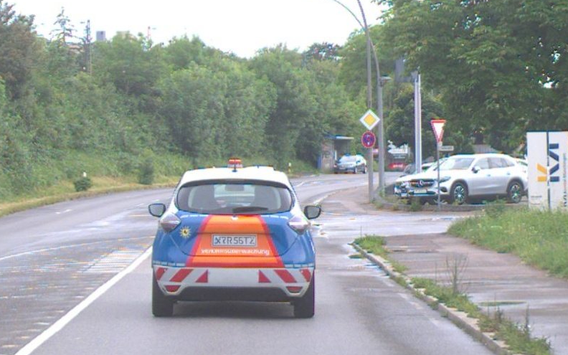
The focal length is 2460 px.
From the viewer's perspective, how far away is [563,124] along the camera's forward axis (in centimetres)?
5953

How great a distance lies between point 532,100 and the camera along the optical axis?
5884 centimetres

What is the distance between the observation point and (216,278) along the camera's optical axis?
80.5 feet

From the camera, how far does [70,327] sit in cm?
2398

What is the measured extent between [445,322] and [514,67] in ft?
98.3

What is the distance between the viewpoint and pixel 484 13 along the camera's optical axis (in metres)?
55.2

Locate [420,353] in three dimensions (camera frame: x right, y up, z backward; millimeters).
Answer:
(1158, -1482, -20843)

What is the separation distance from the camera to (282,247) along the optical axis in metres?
24.6

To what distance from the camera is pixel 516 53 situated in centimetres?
5423

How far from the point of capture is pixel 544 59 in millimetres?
54569

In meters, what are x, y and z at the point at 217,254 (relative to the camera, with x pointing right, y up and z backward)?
(-0.66, -0.77, -24.61)

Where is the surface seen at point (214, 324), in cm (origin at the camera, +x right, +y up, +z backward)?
(-69, -144, -2435)

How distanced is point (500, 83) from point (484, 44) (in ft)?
3.09

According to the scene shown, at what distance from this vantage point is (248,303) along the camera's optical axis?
969 inches
